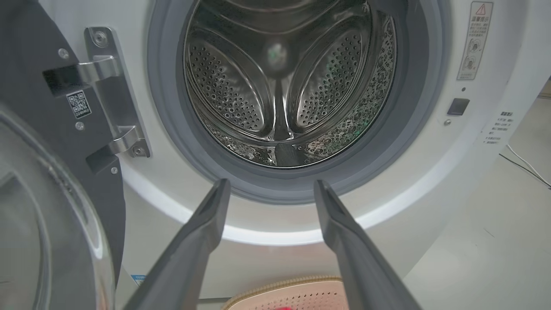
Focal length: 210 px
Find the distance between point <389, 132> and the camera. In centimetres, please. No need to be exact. about 28 cm
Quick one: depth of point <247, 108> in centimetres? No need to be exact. about 60 cm
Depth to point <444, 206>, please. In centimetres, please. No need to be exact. about 32 cm
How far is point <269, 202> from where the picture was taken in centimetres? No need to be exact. about 32 cm
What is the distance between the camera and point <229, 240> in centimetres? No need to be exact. about 33 cm
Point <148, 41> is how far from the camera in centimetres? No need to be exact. about 19 cm
